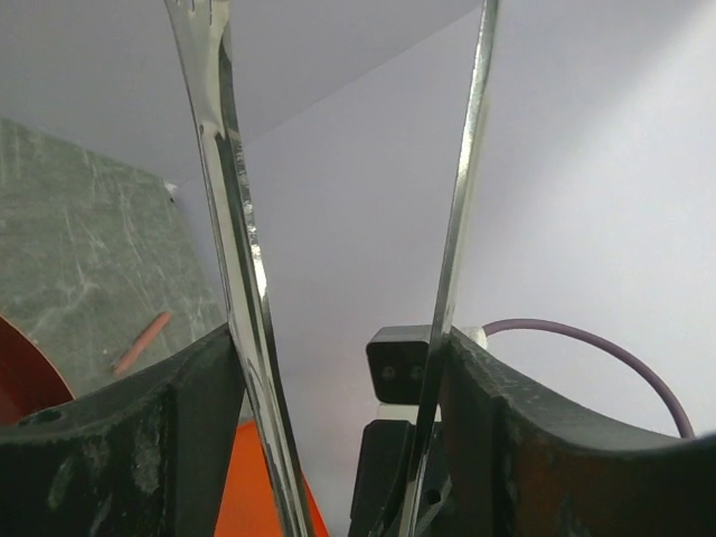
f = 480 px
How far is the spot at pixel (x=237, y=436) from where the picture was taken (cm)?
=> 61.6 centimeters
How far from the camera would you say the spot at pixel (x=342, y=235) is (cm)?
=> 76.6 centimeters
Check whether the spot at pixel (x=611, y=233) lies at a greater depth than the spot at pixel (x=50, y=33).
=> yep
Determine whether the spot at pixel (x=13, y=283) or the spot at pixel (x=113, y=38) is closer to the camera.
=> the spot at pixel (x=13, y=283)
How far from the camera would you say the spot at pixel (x=175, y=335) is (cm)?
=> 60.2 centimeters
